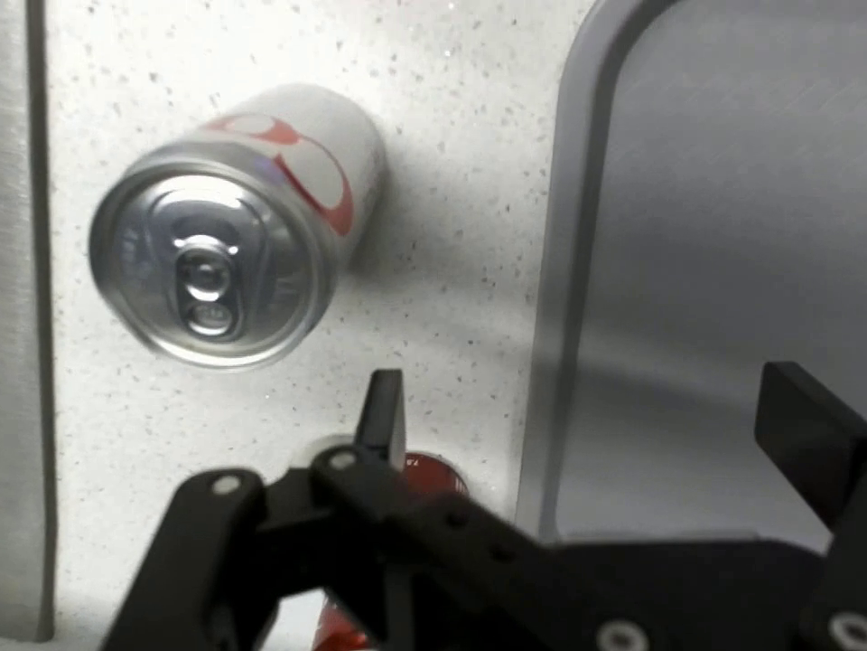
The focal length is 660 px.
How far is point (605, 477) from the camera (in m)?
0.309
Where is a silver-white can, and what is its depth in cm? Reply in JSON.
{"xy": [234, 236], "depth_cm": 15.0}
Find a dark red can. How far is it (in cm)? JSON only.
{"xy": [433, 475], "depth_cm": 29.9}
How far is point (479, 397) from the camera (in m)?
0.294
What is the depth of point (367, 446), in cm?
12.0
